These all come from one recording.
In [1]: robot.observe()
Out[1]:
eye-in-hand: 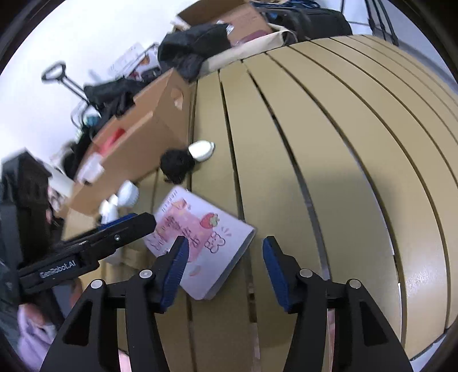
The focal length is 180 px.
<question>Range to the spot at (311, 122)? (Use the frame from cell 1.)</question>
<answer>15.9 cm.</answer>
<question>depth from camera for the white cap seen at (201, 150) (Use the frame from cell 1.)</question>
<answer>20.5 cm.</answer>
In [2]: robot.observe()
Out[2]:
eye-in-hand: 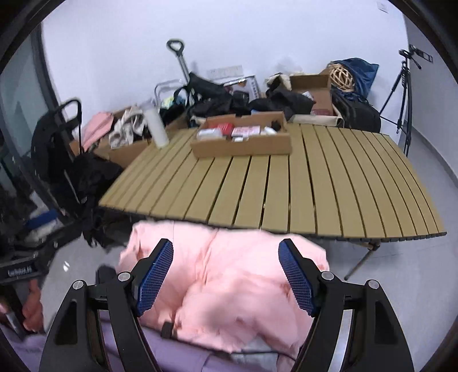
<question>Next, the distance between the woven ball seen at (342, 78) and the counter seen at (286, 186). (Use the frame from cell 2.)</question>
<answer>91.2 cm.</answer>
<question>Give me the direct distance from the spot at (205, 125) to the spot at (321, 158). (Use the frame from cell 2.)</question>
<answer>44.7 cm.</answer>
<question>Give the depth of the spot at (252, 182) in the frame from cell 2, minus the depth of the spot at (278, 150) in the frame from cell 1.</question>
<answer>28.6 cm.</answer>
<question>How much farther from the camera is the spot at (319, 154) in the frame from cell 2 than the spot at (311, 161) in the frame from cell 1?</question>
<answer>33.9 cm.</answer>
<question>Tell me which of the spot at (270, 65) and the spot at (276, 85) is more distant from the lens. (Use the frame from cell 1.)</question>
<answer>The spot at (270, 65).</answer>
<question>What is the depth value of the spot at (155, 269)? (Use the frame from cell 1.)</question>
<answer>8.0 cm.</answer>
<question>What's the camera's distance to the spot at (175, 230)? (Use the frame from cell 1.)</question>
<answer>16.0 cm.</answer>
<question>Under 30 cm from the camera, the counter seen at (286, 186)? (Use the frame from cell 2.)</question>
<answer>No.</answer>
